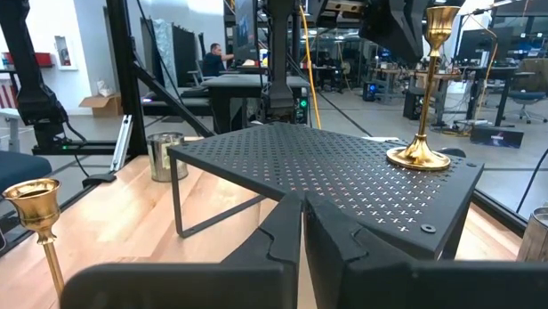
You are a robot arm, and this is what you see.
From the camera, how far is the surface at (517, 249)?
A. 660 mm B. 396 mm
B
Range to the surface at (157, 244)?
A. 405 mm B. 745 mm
A
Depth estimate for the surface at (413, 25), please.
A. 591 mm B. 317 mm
B
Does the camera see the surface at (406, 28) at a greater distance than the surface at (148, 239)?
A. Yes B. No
B
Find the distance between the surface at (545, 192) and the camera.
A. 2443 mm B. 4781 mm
A
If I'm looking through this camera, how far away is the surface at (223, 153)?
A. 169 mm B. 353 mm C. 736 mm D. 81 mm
B
